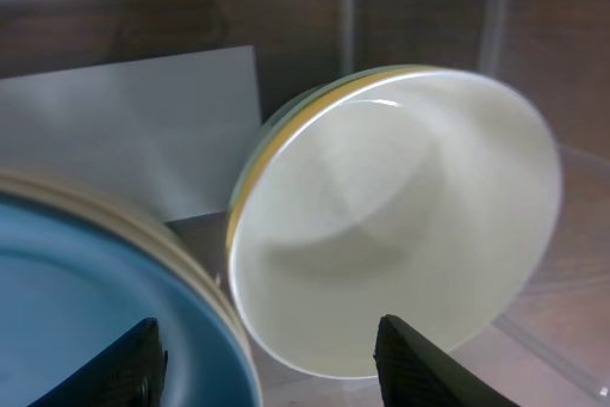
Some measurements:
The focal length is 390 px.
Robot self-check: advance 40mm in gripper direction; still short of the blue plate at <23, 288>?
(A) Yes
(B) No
(A) Yes
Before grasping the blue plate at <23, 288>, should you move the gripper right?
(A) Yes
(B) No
(B) No
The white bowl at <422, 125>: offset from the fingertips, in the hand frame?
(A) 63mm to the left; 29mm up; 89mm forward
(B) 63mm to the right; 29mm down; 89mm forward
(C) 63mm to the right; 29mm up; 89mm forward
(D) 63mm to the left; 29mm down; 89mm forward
(C) 63mm to the right; 29mm up; 89mm forward
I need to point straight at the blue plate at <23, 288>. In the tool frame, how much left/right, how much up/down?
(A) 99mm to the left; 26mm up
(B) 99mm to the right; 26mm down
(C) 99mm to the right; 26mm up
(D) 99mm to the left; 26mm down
(D) 99mm to the left; 26mm down
